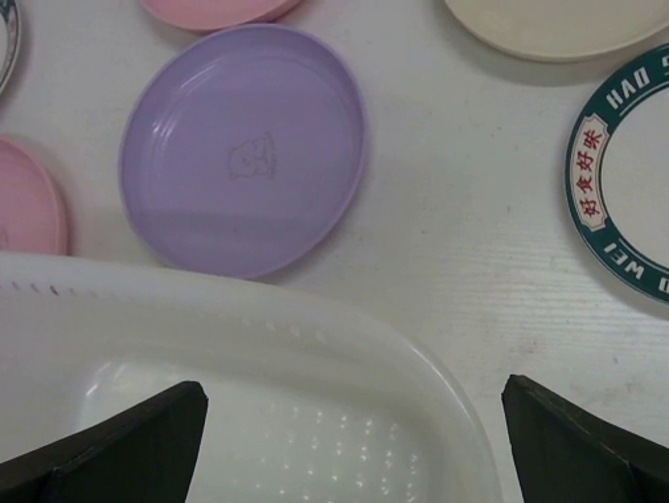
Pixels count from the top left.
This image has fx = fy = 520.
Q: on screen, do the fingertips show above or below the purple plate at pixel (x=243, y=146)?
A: below
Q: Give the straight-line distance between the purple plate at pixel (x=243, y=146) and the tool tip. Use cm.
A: roughly 31.5 cm
